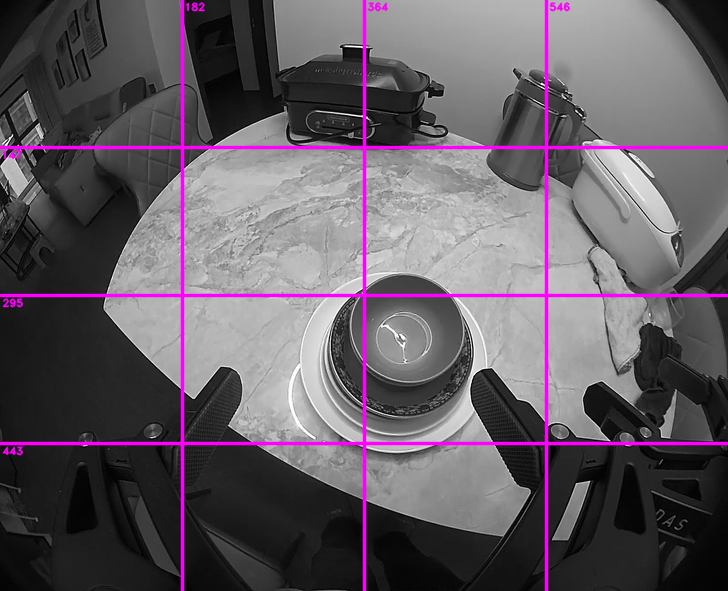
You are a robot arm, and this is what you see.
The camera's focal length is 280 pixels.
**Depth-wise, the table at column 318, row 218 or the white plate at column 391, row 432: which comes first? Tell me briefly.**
The white plate, by the look of it.

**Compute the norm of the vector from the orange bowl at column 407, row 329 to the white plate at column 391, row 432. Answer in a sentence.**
I'd say 11.5 centimeters.

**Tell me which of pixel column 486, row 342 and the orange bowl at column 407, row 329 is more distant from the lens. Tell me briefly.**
Probably pixel column 486, row 342.

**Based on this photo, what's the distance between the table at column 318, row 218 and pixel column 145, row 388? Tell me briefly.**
Best guess: 129.3 centimeters.

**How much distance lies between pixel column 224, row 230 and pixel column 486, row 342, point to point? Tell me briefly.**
About 46.3 centimeters apart.

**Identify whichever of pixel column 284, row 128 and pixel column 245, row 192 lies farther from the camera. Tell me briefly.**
Probably pixel column 284, row 128.

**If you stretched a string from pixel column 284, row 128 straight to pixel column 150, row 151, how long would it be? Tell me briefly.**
Estimated: 60.8 centimeters.

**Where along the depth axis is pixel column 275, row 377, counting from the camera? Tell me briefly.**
Looks like 33.2 centimeters.

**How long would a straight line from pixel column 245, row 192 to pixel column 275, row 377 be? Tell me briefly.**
Roughly 36.7 centimeters in a straight line.

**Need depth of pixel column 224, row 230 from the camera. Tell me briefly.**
Depth: 45.2 centimeters.

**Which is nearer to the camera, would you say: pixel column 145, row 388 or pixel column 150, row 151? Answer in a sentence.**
Pixel column 150, row 151 is in front.

